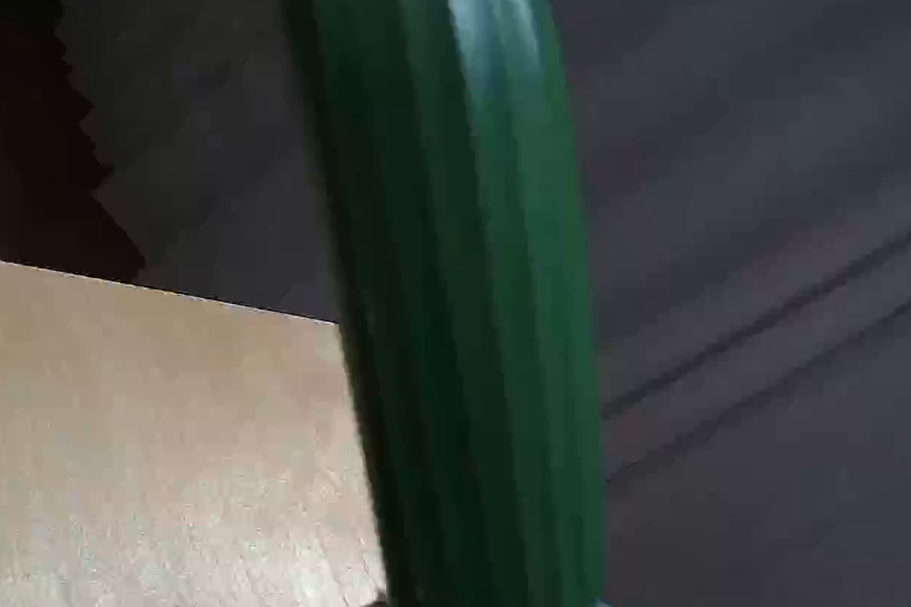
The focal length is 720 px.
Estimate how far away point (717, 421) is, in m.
0.989
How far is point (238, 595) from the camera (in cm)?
24.4
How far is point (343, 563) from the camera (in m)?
0.301
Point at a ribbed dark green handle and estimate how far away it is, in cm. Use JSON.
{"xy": [427, 57], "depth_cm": 6.3}
